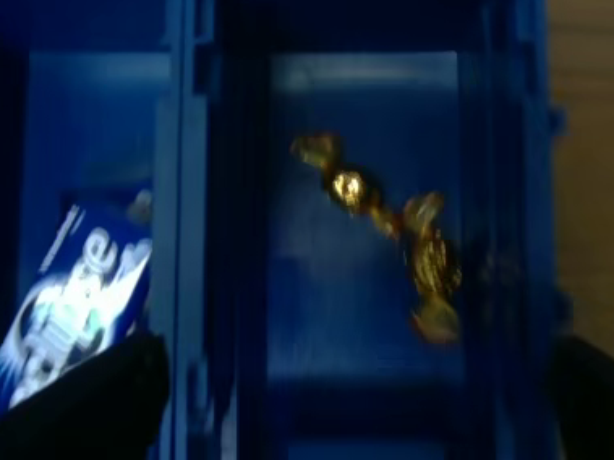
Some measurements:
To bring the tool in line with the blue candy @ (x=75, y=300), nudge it left.
